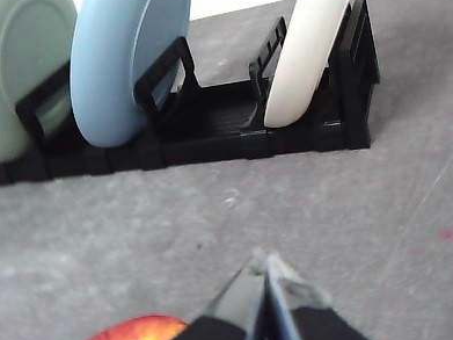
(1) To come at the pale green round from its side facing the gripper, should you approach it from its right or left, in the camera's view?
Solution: Right.
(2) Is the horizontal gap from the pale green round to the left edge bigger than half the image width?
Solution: No.
